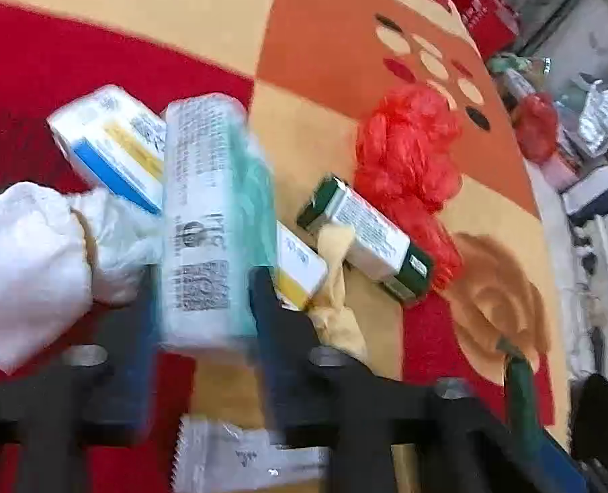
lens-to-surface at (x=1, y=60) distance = 15.0 cm.
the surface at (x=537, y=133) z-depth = 163.1 cm.
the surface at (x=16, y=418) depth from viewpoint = 5.9 cm.
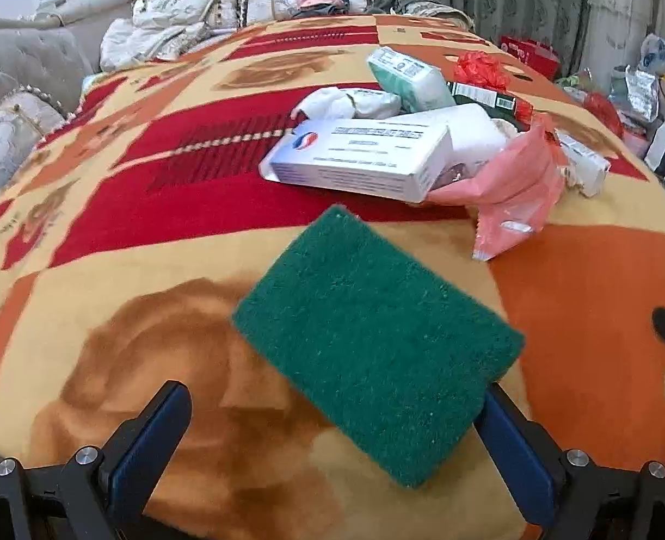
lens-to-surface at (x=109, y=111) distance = 56.7 cm.
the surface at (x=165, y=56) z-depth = 115.6 cm.
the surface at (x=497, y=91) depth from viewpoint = 28.8 cm.
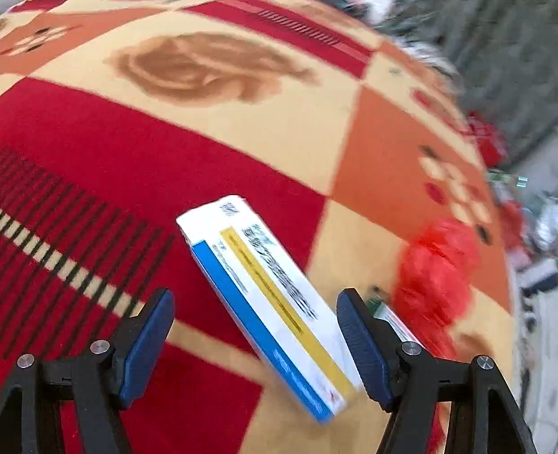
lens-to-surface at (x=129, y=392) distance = 6.0 cm.
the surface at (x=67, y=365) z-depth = 5.9 cm.
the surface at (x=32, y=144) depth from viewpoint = 13.4 cm.
